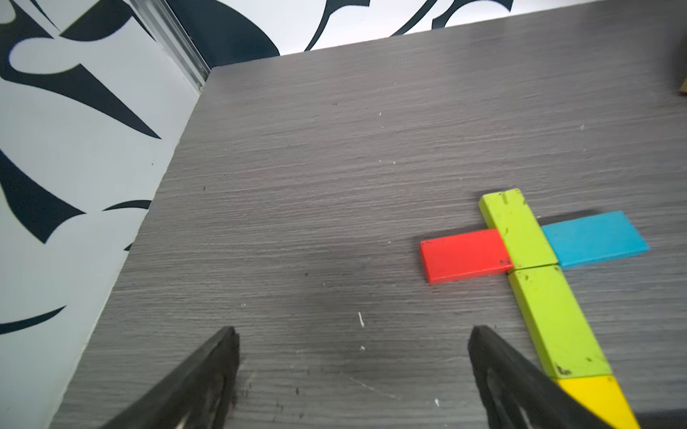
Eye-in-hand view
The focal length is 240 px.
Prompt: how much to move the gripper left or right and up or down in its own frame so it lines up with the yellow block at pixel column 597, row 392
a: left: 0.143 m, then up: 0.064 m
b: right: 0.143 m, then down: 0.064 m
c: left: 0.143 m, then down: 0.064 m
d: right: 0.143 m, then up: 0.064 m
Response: b

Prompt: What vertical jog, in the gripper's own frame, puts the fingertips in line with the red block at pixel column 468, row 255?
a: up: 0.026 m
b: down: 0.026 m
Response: b

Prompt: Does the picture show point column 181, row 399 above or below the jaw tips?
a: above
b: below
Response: b

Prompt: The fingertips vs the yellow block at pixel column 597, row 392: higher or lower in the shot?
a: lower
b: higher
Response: b

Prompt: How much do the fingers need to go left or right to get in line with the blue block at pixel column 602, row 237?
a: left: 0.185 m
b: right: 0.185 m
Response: b

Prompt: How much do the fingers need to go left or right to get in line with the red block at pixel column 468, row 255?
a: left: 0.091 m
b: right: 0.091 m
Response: b

